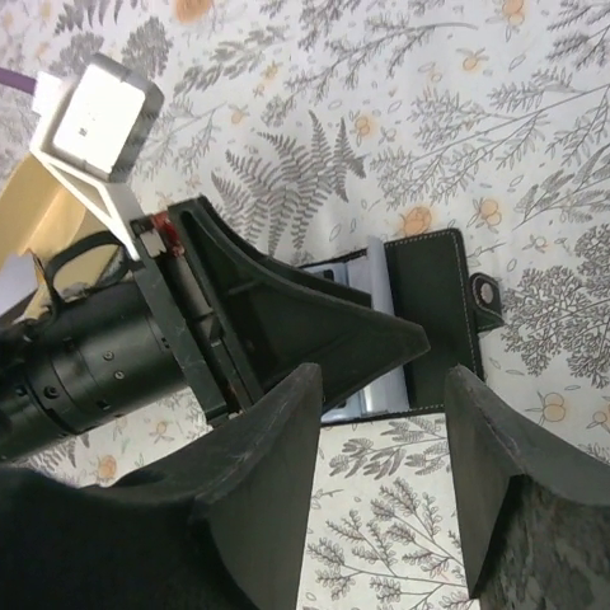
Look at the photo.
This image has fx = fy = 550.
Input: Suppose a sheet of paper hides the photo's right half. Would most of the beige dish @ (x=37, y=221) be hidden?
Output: no
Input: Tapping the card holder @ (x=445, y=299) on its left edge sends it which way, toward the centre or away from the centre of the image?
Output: away from the centre
